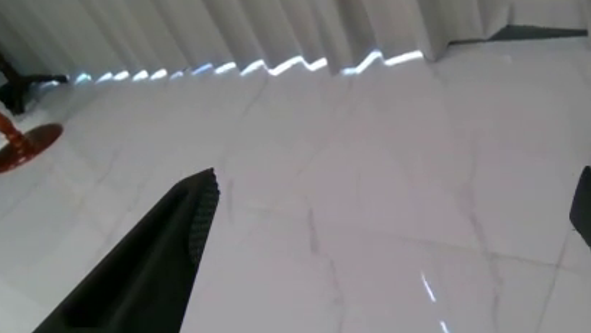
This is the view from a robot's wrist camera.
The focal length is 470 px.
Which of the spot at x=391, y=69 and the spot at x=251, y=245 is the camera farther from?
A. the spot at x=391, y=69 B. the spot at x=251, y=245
A
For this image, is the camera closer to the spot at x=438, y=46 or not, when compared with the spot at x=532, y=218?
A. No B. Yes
A
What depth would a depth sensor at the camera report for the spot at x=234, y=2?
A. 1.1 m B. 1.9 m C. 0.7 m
B
